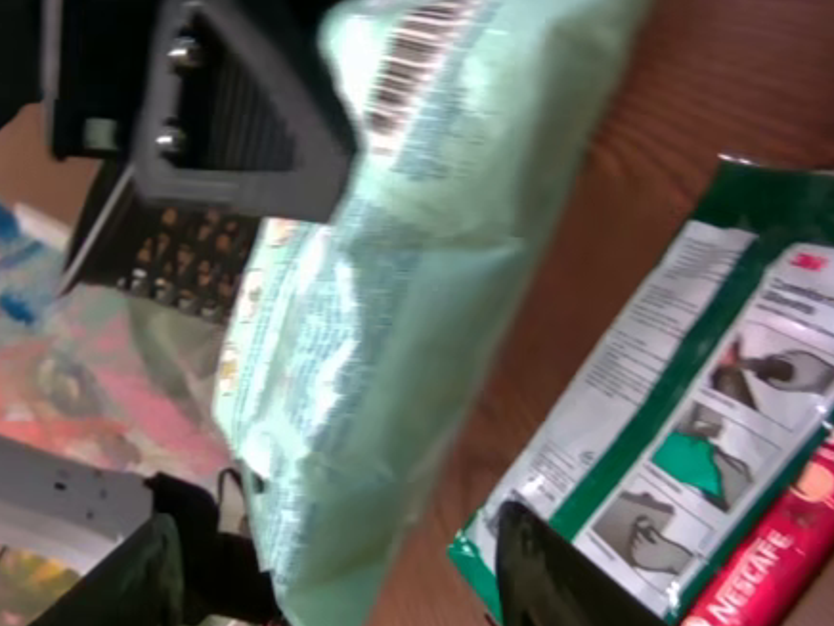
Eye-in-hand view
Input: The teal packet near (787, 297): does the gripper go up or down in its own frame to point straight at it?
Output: down
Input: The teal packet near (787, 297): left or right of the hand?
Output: right
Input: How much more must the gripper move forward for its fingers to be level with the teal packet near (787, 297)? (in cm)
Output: 20.7
